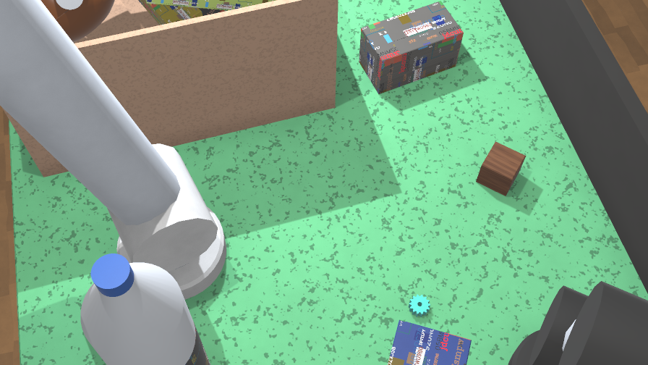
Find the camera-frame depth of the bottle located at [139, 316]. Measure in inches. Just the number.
24.1

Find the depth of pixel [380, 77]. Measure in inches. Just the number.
40.7

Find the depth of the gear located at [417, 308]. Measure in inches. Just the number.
35.0

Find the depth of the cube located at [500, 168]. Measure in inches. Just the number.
37.5

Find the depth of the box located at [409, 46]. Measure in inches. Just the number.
40.0

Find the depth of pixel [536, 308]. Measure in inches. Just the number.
35.5

